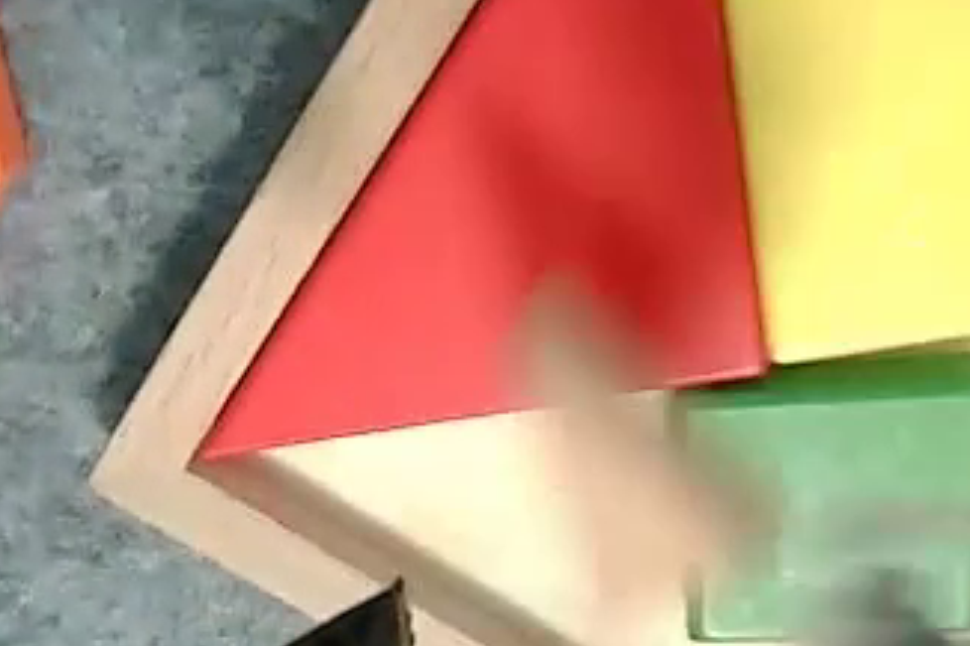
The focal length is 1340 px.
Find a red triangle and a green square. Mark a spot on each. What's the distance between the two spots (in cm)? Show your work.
Red triangle: pixel (572, 147), depth ≈ 14.8 cm
Green square: pixel (870, 451), depth ≈ 16.0 cm
Gap in the image plane ≈ 4.9 cm
Depth gap = 16.0 − 14.8 = 1.2 cm
Straight-line distance = √(gap in the image plane² + depth gap²) = √(4.9² + 1.2²) = 5.0 cm
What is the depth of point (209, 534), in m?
0.176
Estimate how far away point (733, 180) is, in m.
0.148
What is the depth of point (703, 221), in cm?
15.0
